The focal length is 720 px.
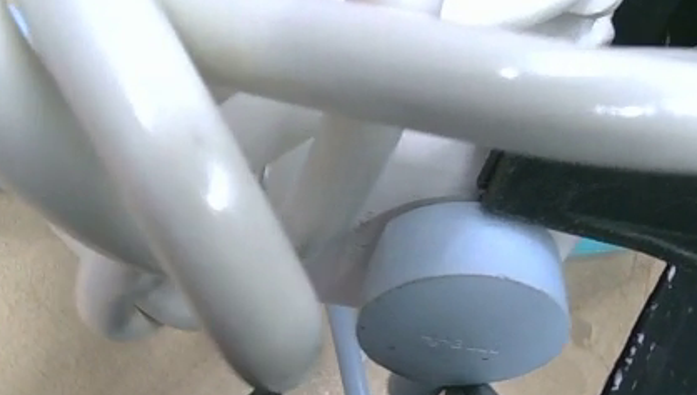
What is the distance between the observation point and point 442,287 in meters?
0.107

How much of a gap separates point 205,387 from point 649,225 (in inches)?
5.89

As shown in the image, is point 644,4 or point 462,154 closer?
point 462,154

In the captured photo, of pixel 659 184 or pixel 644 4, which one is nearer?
pixel 659 184

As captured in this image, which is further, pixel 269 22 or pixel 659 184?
pixel 659 184

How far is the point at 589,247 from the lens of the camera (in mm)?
312

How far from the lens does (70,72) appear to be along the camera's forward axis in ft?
0.227

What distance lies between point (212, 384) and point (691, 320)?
0.235m

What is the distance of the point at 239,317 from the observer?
72mm

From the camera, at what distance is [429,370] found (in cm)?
12.2

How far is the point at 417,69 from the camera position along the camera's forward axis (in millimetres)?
69

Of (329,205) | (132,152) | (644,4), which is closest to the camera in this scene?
(132,152)

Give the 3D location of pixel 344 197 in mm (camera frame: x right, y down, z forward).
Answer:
(0, 0, 95)

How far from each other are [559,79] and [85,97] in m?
0.043

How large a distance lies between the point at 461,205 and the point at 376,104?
0.143 feet

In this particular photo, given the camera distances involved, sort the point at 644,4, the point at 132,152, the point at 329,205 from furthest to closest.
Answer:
the point at 644,4
the point at 329,205
the point at 132,152

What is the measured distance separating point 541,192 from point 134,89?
0.062 metres

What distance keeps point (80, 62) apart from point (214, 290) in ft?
0.079

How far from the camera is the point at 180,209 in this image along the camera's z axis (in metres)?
0.067

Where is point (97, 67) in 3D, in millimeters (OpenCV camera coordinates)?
(-22, -11, 68)

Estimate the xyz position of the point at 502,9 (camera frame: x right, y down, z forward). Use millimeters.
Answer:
(20, -24, 94)

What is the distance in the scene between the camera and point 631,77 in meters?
0.063

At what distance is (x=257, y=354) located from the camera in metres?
0.074
